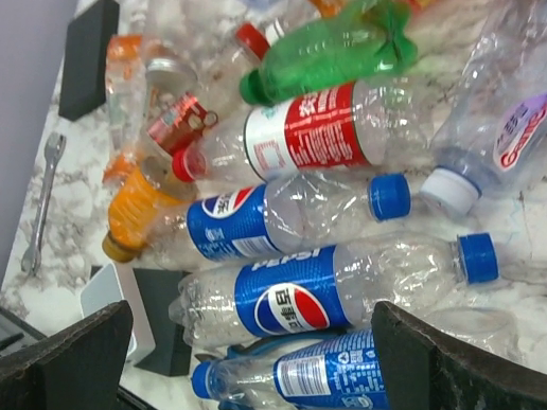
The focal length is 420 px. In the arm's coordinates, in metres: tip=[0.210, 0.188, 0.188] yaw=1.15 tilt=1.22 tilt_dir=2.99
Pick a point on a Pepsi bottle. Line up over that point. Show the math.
Pepsi bottle: pixel (330, 286)
Going straight down, the gripper lands at: (409, 337)
Error right in the image: about -0.030 m
Error up in the image: about 0.031 m
Image right, in the arm's axes = (cos(yaw), sin(yaw)) = (cos(1.15), sin(1.15)) = (0.408, 0.913)
Image up, in the arm's axes = (-sin(yaw), cos(yaw)) = (-0.913, 0.408)
Move = error right * image right + error up * image up = -0.030 * (0.408, 0.913) + 0.031 * (-0.913, 0.408) = (-0.041, -0.015) m
Goal = tip + move = (0.210, 0.188) + (-0.041, -0.015) = (0.169, 0.173) m
Length of the move = sqrt((-0.041)^2 + (-0.015)^2) = 0.044 m
Lined up before moving (within 0.02 m)? 0.044 >= 0.02, so no
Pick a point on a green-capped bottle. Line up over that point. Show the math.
Green-capped bottle: pixel (360, 42)
Going straight down, the gripper lands at: (409, 337)
Error right in the image: about 0.010 m, ignoring height (the point only appears left of the landing spot because of the viewpoint)
Error up in the image: about 0.192 m
Image right, in the arm's axes = (cos(yaw), sin(yaw)) = (cos(1.15), sin(1.15)) = (0.408, 0.913)
Image up, in the arm's axes = (-sin(yaw), cos(yaw)) = (-0.913, 0.408)
Move = error right * image right + error up * image up = 0.010 * (0.408, 0.913) + 0.192 * (-0.913, 0.408) = (-0.171, 0.087) m
Goal = tip + move = (0.210, 0.188) + (-0.171, 0.087) = (0.039, 0.275) m
Length of the move = sqrt((-0.171)^2 + 0.087^2) = 0.192 m
Lined up before moving (within 0.02 m)? 0.192 >= 0.02, so no
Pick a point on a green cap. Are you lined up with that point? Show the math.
Green cap: pixel (252, 92)
Going straight down, the gripper lands at: (409, 337)
Error right in the image: about -0.108 m
Error up in the image: about 0.224 m
Image right, in the arm's axes = (cos(yaw), sin(yaw)) = (cos(1.15), sin(1.15)) = (0.408, 0.913)
Image up, in the arm's axes = (-sin(yaw), cos(yaw)) = (-0.913, 0.408)
Move = error right * image right + error up * image up = -0.108 * (0.408, 0.913) + 0.224 * (-0.913, 0.408) = (-0.249, -0.007) m
Goal = tip + move = (0.210, 0.188) + (-0.249, -0.007) = (-0.039, 0.181) m
Length of the move = sqrt((-0.249)^2 + (-0.007)^2) = 0.249 m
Lined up (within 0.02 m)? 0.249 >= 0.02, so no
